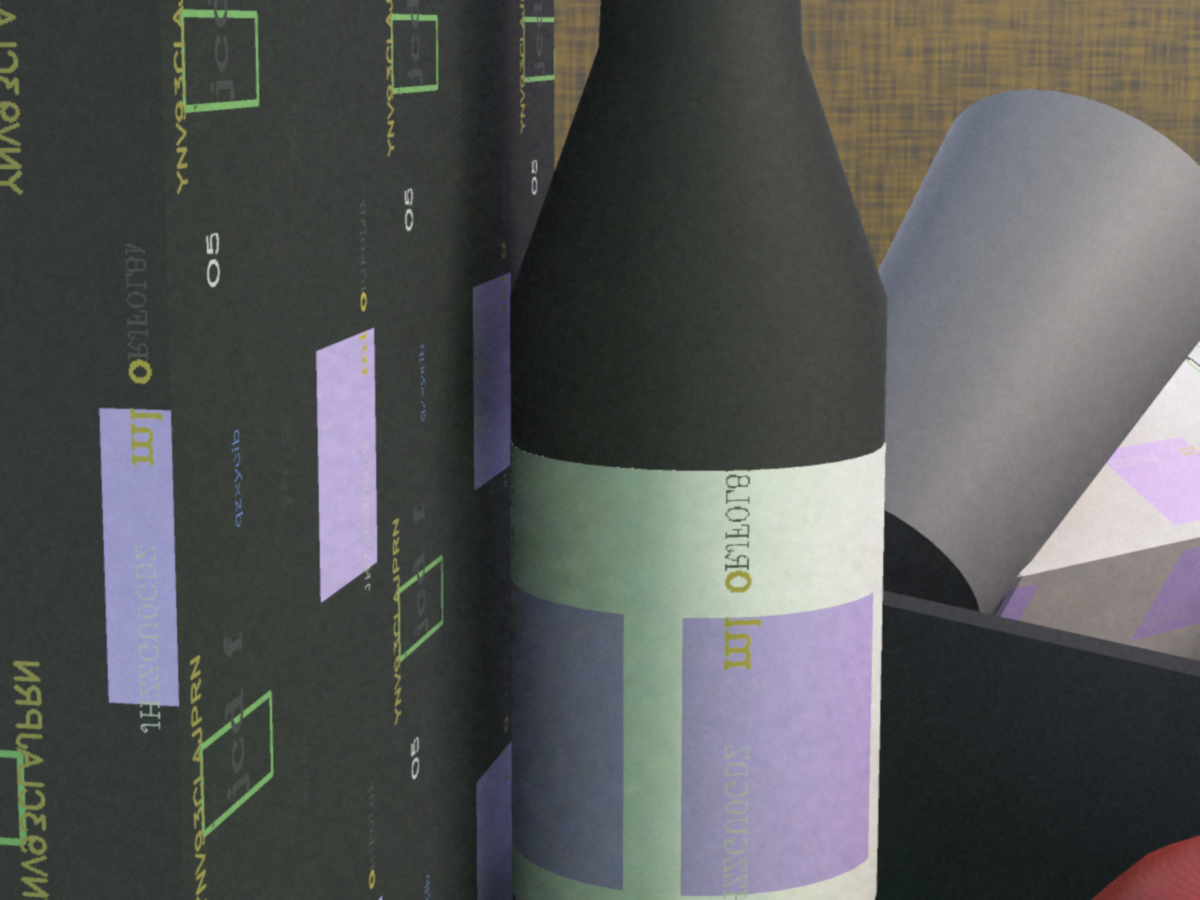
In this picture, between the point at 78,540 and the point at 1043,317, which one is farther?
the point at 1043,317

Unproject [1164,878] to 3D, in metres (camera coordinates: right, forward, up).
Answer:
(0.080, 0.358, -0.061)

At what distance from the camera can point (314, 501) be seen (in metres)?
0.322

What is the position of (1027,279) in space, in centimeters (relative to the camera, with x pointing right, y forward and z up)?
(9.2, 54.2, 3.7)

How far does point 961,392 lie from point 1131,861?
0.434ft

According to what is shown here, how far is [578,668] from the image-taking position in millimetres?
386

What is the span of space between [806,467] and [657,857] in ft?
0.211

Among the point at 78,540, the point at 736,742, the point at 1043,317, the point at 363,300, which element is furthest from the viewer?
the point at 1043,317

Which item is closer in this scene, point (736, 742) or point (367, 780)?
point (367, 780)

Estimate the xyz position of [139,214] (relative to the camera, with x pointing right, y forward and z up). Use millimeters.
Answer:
(-49, 268, 25)

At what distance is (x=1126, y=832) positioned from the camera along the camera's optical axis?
428 mm

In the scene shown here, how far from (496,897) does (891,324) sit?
17.6 centimetres

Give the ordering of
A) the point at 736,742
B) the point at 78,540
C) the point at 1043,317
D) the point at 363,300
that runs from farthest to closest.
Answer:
the point at 1043,317
the point at 736,742
the point at 363,300
the point at 78,540

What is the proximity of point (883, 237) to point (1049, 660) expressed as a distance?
20.98 inches

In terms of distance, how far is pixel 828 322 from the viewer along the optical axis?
377mm

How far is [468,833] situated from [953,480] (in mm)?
159

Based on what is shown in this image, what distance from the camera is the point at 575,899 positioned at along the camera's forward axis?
39.3 cm

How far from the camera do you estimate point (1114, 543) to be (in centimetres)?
56.8

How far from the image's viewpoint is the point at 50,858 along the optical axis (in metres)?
0.283

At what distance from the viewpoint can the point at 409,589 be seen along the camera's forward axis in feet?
1.210

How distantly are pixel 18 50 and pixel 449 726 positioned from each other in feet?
0.519

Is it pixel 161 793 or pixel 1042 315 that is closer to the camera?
pixel 161 793

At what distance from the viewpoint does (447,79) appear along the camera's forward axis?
380mm
